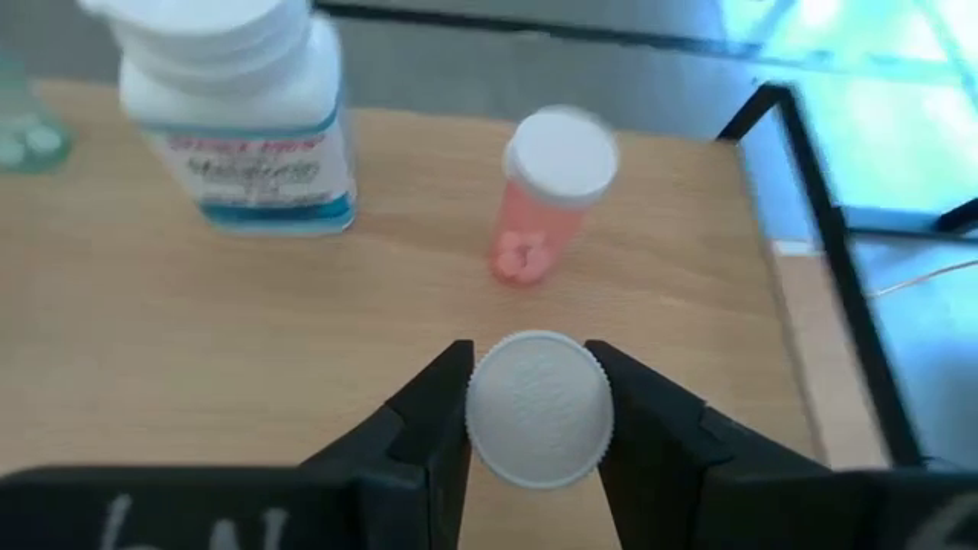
- For my lab report, what is the width of the pink bottle @ x=561, y=150? I need it in mm. A rough figure will do.
= 24
- Please report the distance between the lens and the pink bottle @ x=561, y=150. I need it in mm. A rough figure will do.
= 120
